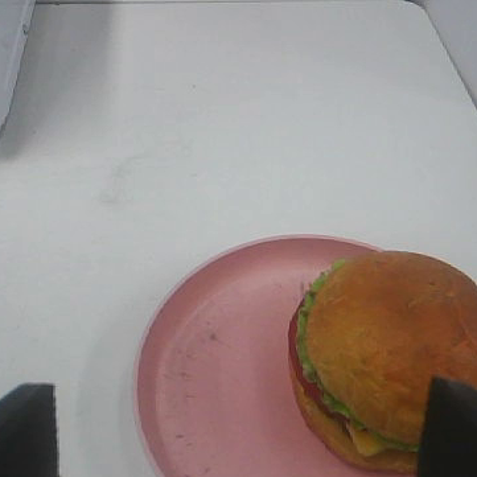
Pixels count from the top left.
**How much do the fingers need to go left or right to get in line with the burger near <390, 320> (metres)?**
It's 0.072 metres right.

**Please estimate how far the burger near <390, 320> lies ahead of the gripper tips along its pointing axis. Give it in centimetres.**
Approximately 16.9 centimetres.

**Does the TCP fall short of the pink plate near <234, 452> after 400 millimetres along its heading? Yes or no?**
no

